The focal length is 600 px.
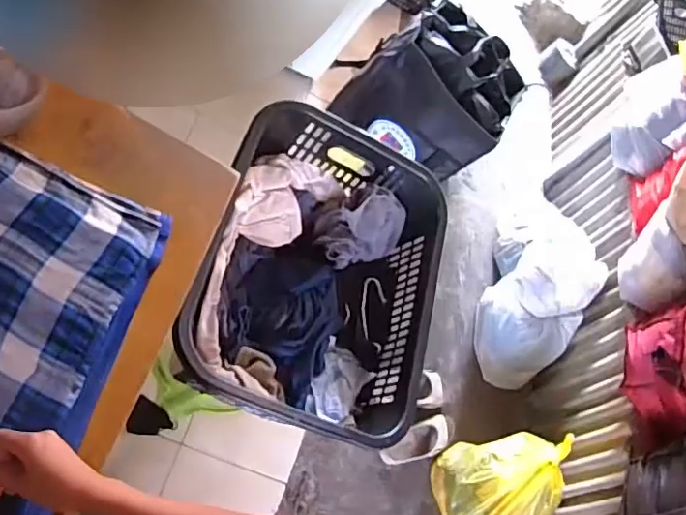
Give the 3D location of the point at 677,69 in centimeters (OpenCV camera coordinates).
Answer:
(116.3, -54.0, 170.2)

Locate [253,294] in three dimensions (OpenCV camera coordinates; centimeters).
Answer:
(-14.9, 6.2, 100.0)

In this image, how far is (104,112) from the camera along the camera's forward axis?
2.333ft

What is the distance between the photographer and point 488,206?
81.11 inches

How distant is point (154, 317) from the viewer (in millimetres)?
664

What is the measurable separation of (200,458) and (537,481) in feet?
2.790

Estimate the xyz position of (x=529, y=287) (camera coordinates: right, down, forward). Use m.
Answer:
(0.561, 0.101, 1.723)

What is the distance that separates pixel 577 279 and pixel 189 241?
1.357 meters

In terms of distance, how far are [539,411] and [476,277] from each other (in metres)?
0.489

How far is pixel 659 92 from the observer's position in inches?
68.43

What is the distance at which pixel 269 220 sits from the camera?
38.62 inches

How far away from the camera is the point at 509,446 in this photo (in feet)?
5.115

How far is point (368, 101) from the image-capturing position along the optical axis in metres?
1.651

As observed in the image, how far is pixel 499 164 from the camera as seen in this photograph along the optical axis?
217.2 centimetres

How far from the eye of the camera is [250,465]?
1356 millimetres
